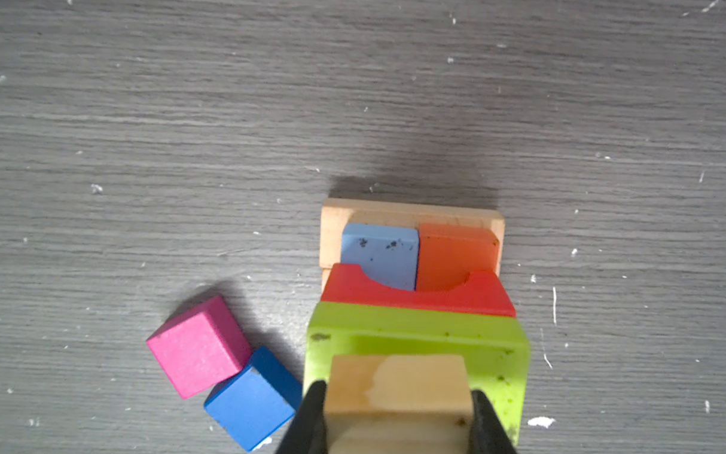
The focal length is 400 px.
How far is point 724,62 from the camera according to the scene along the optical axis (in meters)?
0.139

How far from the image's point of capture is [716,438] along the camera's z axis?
0.188 metres

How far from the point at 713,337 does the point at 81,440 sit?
30.2 centimetres

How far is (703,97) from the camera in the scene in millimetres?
144

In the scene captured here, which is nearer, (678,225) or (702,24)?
(702,24)

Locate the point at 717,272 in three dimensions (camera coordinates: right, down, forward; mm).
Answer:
(160, 19, 164)

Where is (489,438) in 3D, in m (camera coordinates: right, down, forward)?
(0.024, 0.036, 0.077)

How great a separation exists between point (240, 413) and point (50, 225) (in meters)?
0.111

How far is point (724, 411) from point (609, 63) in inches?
6.63

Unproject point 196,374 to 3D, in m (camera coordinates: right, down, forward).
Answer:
(-0.068, 0.057, 0.190)

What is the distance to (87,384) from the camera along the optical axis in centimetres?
21.5

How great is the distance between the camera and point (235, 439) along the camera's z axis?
0.197 meters

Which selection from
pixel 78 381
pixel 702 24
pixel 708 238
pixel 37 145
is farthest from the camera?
pixel 78 381

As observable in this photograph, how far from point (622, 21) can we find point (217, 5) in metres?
0.161

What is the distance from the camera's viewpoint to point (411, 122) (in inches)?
6.38

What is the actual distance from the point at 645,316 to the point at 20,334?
0.285 metres

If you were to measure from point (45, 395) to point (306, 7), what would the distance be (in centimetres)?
20.6

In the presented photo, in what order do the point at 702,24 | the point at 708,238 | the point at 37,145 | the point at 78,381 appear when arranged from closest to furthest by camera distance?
the point at 702,24 < the point at 708,238 < the point at 37,145 < the point at 78,381

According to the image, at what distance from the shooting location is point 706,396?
182mm

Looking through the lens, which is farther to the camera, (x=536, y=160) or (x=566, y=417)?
(x=566, y=417)

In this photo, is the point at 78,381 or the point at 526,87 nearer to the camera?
the point at 526,87

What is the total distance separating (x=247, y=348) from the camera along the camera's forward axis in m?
0.198

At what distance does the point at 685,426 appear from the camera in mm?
188
